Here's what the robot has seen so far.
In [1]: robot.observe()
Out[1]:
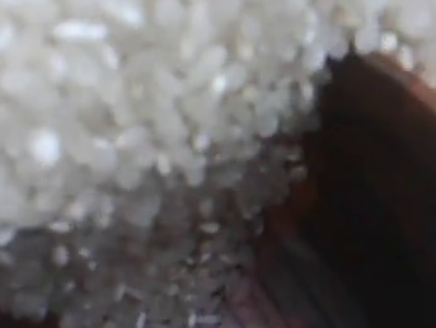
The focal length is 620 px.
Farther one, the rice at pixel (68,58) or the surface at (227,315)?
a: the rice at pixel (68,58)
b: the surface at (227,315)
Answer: b: the surface at (227,315)
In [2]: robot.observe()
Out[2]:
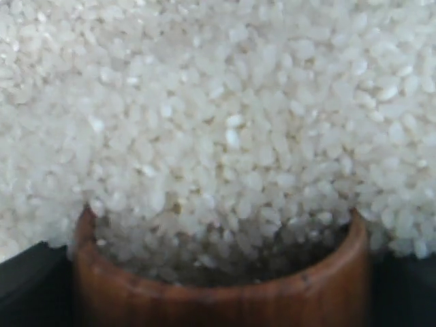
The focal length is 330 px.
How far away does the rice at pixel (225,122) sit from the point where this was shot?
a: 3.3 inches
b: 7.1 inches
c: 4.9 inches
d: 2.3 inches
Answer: a: 3.3 inches
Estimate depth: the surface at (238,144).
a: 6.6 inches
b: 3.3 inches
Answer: b: 3.3 inches
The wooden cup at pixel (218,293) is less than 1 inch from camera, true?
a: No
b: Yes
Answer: a: No
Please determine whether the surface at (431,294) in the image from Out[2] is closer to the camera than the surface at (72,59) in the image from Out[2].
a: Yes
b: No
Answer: a: Yes
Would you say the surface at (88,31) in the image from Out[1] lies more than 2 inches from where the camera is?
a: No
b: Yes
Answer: b: Yes
